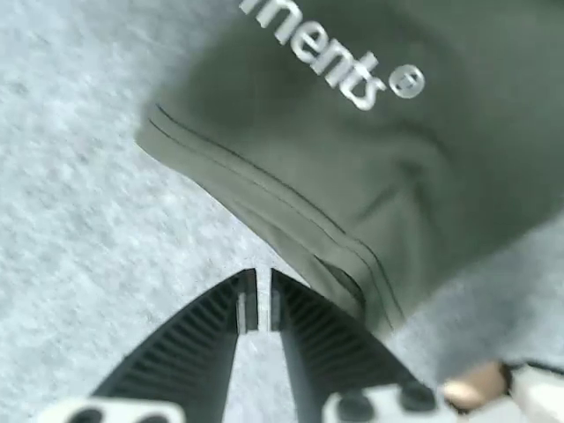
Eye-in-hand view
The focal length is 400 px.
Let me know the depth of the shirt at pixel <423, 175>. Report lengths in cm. It's roughly 18.2 centimeters from the lens.
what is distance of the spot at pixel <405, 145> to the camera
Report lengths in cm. Around 17.7 centimeters.
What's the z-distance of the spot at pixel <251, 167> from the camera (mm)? 177 millimeters.
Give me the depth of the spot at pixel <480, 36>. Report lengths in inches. 6.3 inches, roughly.
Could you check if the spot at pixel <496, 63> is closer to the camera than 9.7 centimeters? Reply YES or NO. NO
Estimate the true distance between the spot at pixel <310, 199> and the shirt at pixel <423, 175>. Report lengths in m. Best guess: 0.052 meters.
